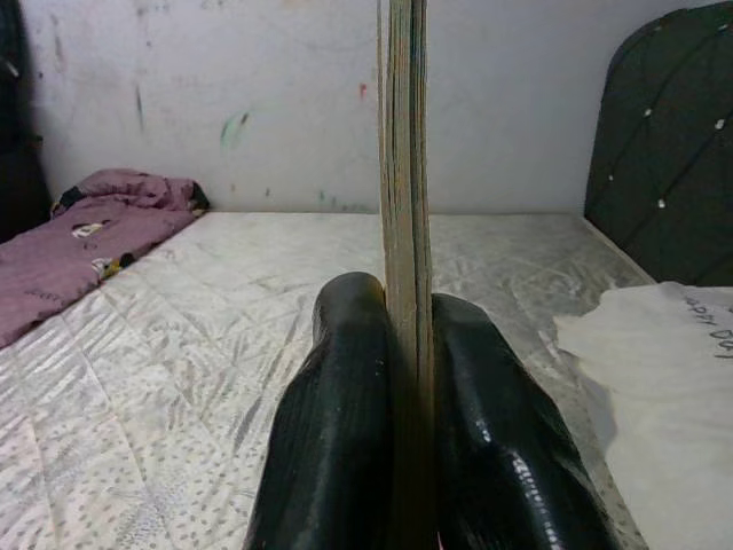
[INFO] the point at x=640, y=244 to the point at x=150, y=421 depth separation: 43.6 centimetres.
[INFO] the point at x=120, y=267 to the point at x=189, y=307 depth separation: 20.1 centimetres.
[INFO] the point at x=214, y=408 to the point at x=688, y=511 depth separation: 27.6 centimetres.
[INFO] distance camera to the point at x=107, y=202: 155.3 centimetres.
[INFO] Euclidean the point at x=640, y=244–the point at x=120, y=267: 129.8 centimetres.
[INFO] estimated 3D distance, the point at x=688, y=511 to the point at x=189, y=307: 89.6 centimetres.
